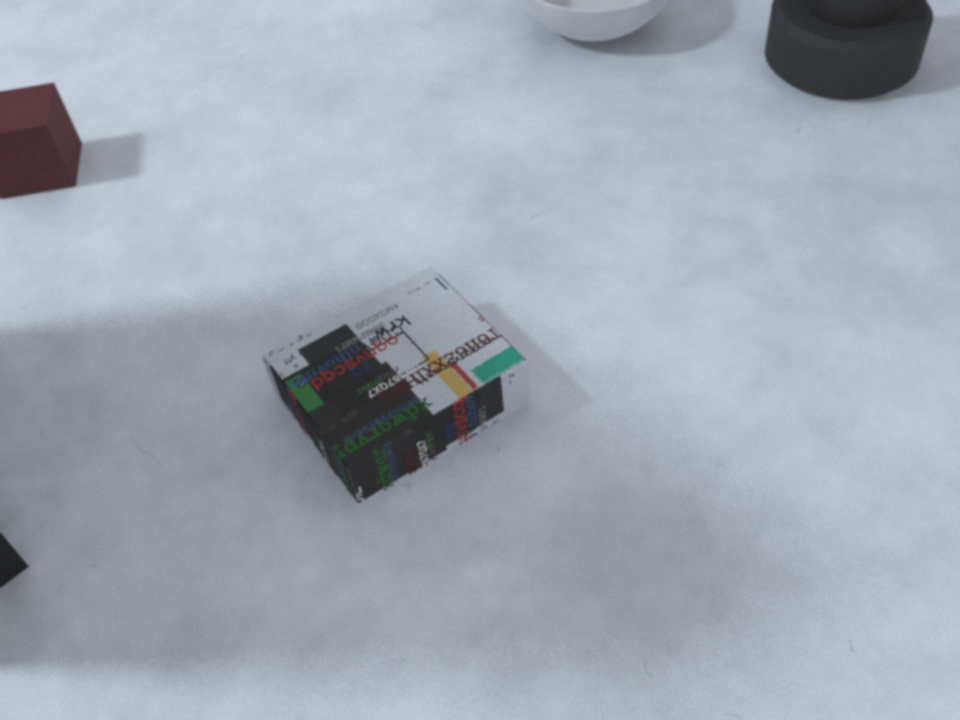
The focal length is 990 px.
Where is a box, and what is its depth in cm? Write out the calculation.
Position in the image: (397, 382)
Edge pixels: (305, 434), (487, 323)
Size in pixels = √((487 − 305)² + (434 − 323)²) = 213 px
Actual size ≈ 8.8 cm
Distance from the camera = focal length × actual size / size in pixels = 990 × 8.8 / 213 = 40.9 cm
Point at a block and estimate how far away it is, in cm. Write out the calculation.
Position in the image: (36, 142)
Edge pixels: (41, 84), (41, 192)
Size in pixels = 192 − 84 = 108 px
Actual size ≈ 5.8 cm
Distance from the camera = focal length × actual size / size in pixels = 990 × 5.8 / 108 = 53.2 cm
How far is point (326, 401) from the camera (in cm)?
39.4
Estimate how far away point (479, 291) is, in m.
0.467
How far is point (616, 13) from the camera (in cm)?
55.7
